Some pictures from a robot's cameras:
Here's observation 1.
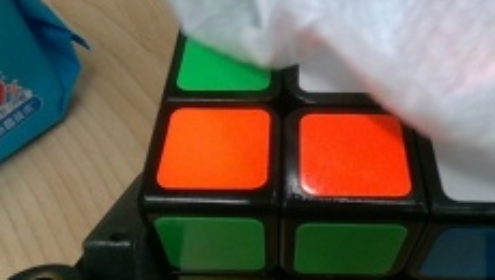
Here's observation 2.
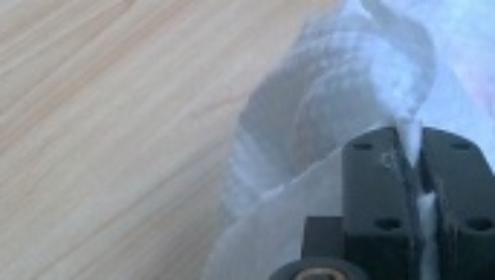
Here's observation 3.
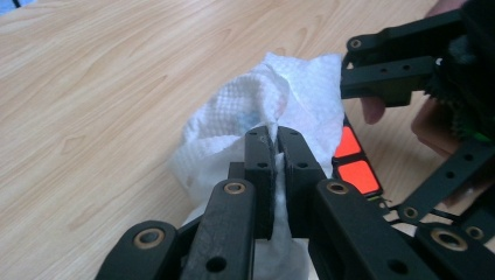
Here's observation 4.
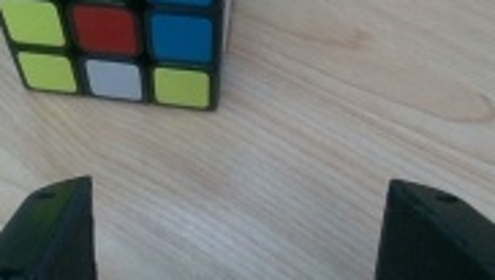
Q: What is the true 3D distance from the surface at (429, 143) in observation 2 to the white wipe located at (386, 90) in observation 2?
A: 1.5 centimeters
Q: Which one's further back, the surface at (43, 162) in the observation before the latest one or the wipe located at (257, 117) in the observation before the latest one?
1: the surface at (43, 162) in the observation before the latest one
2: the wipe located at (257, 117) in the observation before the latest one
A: 1
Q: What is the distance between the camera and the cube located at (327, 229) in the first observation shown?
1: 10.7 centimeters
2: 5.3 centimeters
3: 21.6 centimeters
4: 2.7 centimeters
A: 2
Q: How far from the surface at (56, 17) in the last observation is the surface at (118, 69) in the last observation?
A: 2.1 centimeters
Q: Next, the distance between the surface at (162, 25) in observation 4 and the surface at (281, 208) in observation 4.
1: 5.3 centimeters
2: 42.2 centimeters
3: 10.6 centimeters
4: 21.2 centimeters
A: 1
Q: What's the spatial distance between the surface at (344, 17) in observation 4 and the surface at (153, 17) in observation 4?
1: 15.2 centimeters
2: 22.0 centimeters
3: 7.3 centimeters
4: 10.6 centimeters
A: 3
